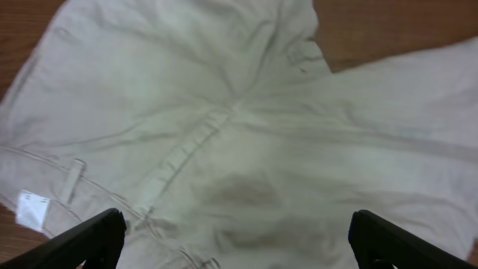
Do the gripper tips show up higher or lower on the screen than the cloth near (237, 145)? lower
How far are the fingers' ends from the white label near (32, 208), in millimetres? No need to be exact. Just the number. 311
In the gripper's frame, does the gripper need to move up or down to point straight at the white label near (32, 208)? down
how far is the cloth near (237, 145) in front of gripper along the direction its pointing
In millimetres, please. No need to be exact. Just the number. 175
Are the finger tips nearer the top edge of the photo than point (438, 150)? no
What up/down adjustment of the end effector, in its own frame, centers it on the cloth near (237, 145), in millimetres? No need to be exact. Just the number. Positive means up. -56
